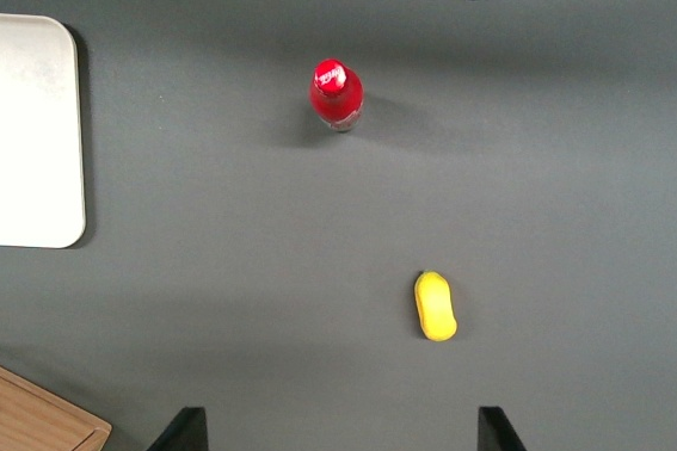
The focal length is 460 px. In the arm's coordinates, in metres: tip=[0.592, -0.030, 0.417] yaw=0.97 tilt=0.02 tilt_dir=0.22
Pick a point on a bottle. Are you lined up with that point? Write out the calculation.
Bottle: pixel (334, 90)
Going straight down, the gripper lands at: (354, 252)
Error right in the picture ≈ -0.009 m
Error up in the picture ≈ 0.157 m
Picture right, in the arm's axes = (cos(yaw), sin(yaw)) = (cos(0.97), sin(0.97)) = (0.565, 0.825)
Picture up, in the arm's axes = (-sin(yaw), cos(yaw)) = (-0.825, 0.565)
Move = error right × picture right + error up × picture up = -0.009 × (0.565, 0.825) + 0.157 × (-0.825, 0.565) = (-0.135, 0.081) m
New position = tip + move = (0.592, -0.030) + (-0.135, 0.081) = (0.457, 0.051) m
Length of the move = √((-0.135)² + 0.081²) = 0.157 m
Lined up (within 0.02 m)? 0.157 ≥ 0.02, so no
